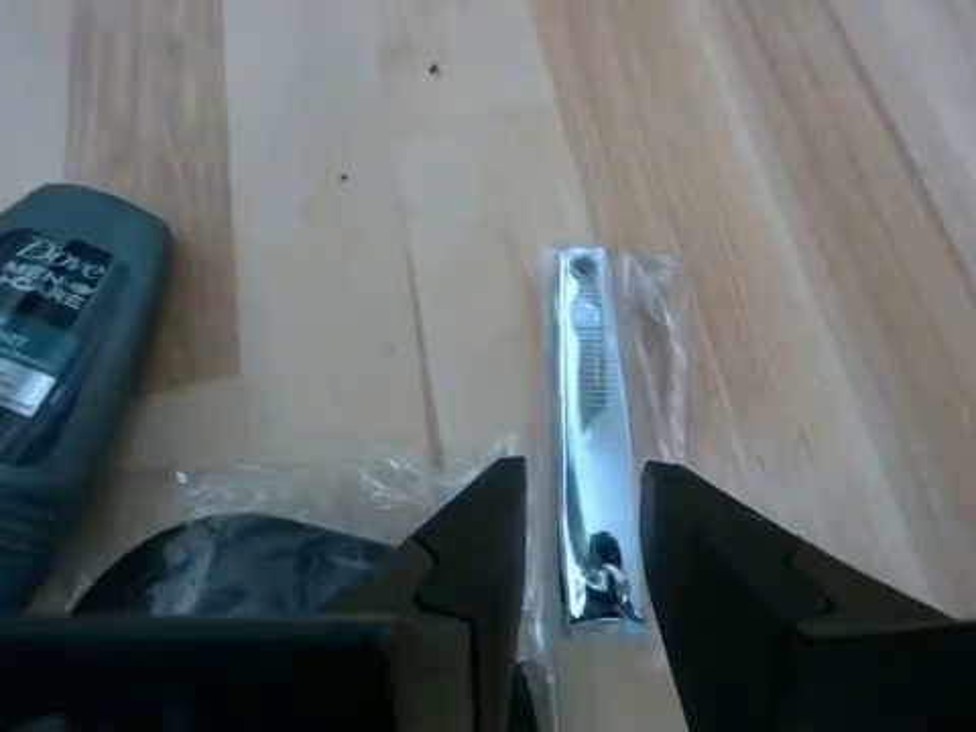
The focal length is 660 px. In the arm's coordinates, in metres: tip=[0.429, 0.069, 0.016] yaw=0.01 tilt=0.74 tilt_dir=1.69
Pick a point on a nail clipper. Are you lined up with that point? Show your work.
Nail clipper: at (584, 432)
Spot straight below the gripper: (586, 504)
Offset right in the image ≈ 0.000 m
Offset up in the image ≈ 0.015 m
Image right, in the arm's axes = (cos(yaw), sin(yaw)) = (cos(0.01), sin(0.01)) = (1.000, 0.010)
Image up, in the arm's axes = (-sin(yaw), cos(yaw)) = (-0.010, 1.000)
Move = offset right × image right + offset up × image up = 0.000 × (1.000, 0.010) + 0.015 × (-0.010, 1.000) = (0.000, 0.015) m
Target = tip + move = (0.429, 0.069) + (0.000, 0.015) = (0.429, 0.084) m
Distance to move = √(0.000² + 0.015²) = 0.015 m
Lined up (within 0.02 m)? 0.015 < 0.02, so yes
